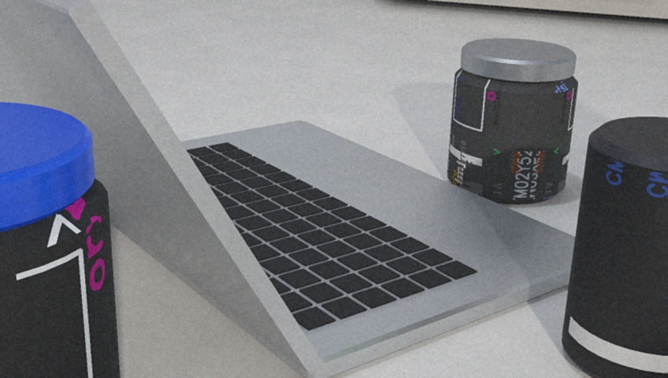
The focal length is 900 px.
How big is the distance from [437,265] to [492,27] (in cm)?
79.1

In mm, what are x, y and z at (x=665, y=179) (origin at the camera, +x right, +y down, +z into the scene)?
(133, -4, 360)

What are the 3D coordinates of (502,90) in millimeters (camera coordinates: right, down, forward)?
(108, -64, 579)

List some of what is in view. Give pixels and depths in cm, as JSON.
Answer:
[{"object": "laptop", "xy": [292, 202], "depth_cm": 56.7}, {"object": "jar", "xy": [512, 120], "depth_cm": 58.3}]

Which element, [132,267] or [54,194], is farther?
[132,267]

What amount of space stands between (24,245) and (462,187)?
430 mm

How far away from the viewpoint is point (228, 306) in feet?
1.438

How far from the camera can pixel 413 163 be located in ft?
2.243

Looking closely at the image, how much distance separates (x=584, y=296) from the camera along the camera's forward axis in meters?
0.402

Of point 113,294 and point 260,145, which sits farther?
point 260,145

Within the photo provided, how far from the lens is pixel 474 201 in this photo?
0.581 m

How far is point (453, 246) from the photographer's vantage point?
0.514 meters

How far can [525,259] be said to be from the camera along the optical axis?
50.0 cm

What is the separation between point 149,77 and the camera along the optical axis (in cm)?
90.8

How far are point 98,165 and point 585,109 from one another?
1.744 ft

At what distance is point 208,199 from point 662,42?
0.959m

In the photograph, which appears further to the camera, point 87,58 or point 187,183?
point 187,183

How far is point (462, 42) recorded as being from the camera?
111.9 cm
